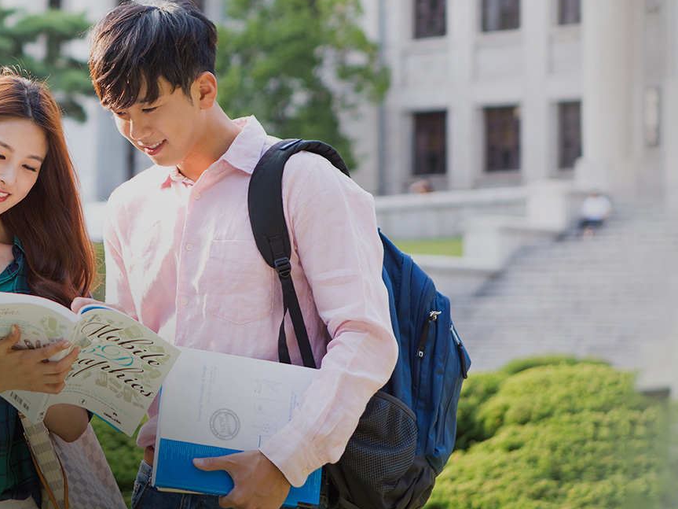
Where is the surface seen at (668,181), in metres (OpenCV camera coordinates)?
(1.94, -0.43, 6.69)

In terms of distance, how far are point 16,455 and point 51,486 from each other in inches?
4.5

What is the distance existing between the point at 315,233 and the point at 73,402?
58 cm

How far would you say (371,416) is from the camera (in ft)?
6.97

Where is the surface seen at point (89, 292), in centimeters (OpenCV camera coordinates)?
(-56, 8, 261)

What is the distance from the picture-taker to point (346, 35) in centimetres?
2296

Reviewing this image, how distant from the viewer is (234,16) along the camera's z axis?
22.3 m

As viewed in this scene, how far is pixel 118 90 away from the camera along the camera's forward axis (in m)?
2.08

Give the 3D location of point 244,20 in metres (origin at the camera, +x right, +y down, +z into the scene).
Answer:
(-1.84, -4.57, 22.58)

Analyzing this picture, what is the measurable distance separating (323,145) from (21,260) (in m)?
0.73

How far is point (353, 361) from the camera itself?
2.01 m

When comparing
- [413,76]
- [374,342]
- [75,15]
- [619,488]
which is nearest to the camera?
[374,342]

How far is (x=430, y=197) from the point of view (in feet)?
63.0

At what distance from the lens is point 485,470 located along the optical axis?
427 cm

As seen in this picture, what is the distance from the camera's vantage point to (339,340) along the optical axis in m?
2.02

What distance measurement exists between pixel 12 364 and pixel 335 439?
0.59 m

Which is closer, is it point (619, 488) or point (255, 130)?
point (255, 130)

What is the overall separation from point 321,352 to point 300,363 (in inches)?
1.8

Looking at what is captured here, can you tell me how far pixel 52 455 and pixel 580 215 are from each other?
15109mm

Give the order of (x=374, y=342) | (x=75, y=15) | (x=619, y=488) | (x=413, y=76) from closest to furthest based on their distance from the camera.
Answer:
(x=374, y=342) < (x=619, y=488) < (x=75, y=15) < (x=413, y=76)

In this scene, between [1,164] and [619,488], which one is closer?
[1,164]

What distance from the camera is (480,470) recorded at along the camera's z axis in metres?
4.27

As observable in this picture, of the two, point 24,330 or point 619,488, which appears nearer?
point 24,330
